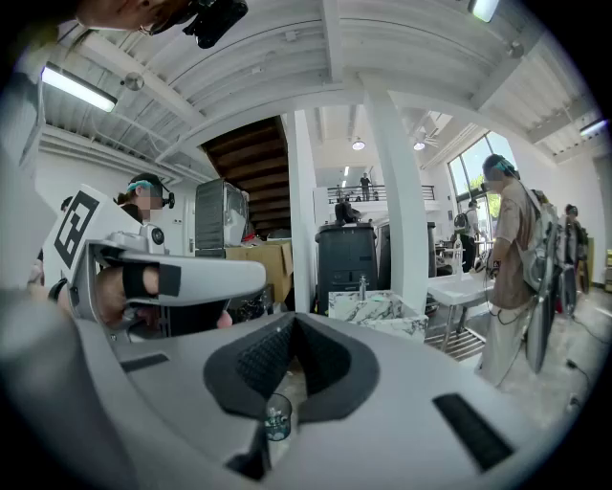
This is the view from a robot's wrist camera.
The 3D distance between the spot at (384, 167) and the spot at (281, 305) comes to 169 centimeters.
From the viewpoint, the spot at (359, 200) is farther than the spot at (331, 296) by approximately 501 centimeters.
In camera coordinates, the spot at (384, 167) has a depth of 102 centimeters.
